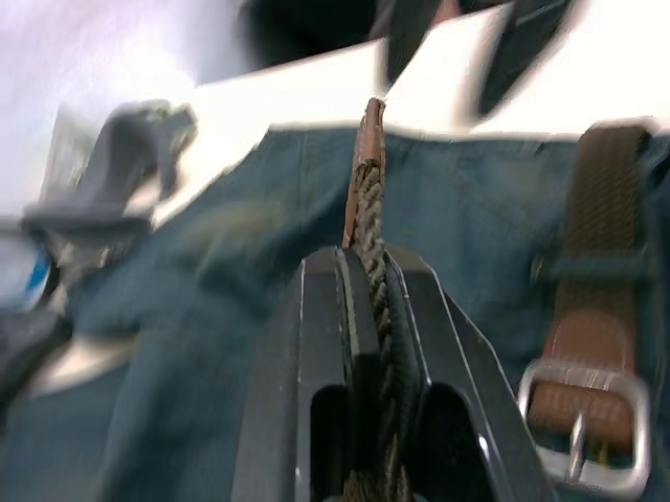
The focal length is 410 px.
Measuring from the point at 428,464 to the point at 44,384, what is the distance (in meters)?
0.387

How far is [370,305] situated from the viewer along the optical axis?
0.067 meters

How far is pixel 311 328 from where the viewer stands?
0.198 ft

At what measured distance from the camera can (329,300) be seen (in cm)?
6.5

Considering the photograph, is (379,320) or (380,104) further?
(380,104)

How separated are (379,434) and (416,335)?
0.052ft

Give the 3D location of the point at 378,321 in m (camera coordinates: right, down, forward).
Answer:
(0.007, 0.012, 0.067)

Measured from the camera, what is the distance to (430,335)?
6.2cm

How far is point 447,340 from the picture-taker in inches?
2.42

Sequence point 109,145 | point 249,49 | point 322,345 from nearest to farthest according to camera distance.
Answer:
1. point 322,345
2. point 109,145
3. point 249,49

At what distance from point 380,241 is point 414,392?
31mm

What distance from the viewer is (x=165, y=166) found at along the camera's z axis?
0.530 metres

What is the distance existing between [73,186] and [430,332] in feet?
1.913

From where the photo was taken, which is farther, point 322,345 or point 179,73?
point 179,73

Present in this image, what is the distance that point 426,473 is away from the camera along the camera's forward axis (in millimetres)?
61

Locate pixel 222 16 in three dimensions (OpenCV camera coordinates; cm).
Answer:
(-21.5, -44.8, 78.4)

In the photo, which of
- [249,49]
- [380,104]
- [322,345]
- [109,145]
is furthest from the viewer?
[249,49]

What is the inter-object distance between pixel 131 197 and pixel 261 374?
0.542 meters

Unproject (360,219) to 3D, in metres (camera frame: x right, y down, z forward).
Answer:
(0.005, -0.006, 0.085)

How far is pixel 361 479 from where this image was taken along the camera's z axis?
6.0cm

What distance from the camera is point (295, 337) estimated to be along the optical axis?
60 millimetres

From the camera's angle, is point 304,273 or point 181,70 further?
point 181,70

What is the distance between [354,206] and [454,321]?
38 millimetres
